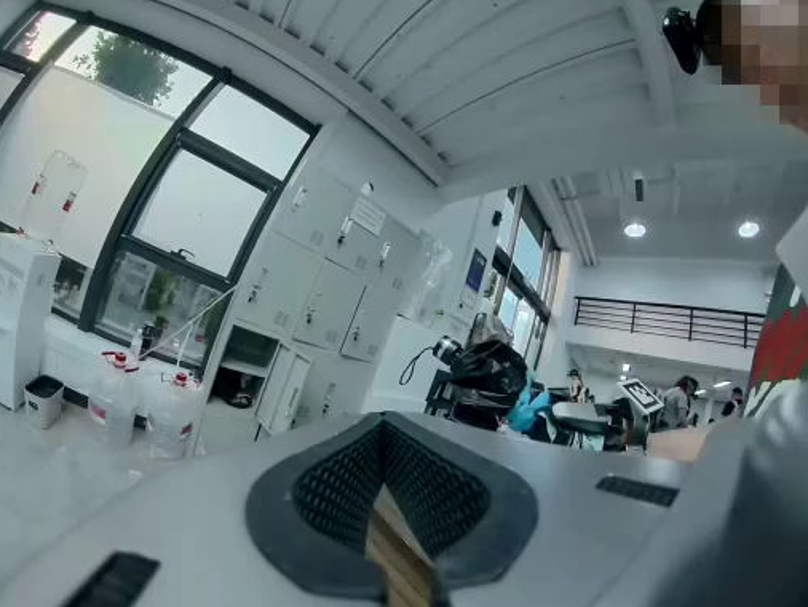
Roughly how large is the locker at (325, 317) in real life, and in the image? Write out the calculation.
Actual size ≈ 44.4 cm
Edges: (314, 343), (345, 270)
Apparent size = √((345 − 314)² + (343 − 270)²) = 79 px
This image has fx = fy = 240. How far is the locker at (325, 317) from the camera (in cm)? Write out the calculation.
Depth = focal length × actual size / apparent size = 240 × 44.4 / 79 = 134.9 cm
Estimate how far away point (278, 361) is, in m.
1.145
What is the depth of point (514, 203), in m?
3.922
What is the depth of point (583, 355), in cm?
538.6
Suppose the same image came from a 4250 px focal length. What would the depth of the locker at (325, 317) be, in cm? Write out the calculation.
Depth = focal length × actual size / apparent size = 4250 × 44.4 / 79 = 2388.6 cm
